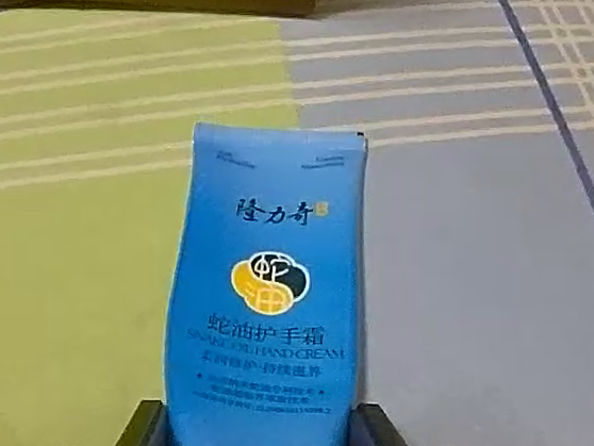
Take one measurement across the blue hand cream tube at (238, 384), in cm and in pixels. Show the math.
True size: about 3.6 cm
Edges: (165, 380), (354, 391)
Size in the image = sqrt((354 - 165)^2 + (391 - 380)^2) = 189 px
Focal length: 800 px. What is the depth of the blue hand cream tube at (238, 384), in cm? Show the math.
Depth = focal length * true size / size in the image = 800 * 3.6 / 189 = 15.2 cm
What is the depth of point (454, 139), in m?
0.22
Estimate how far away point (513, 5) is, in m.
0.25
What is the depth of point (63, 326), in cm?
18.8
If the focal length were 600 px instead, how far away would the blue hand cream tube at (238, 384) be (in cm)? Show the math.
Depth = focal length * true size / size in the image = 600 * 3.6 / 189 = 11.4 cm
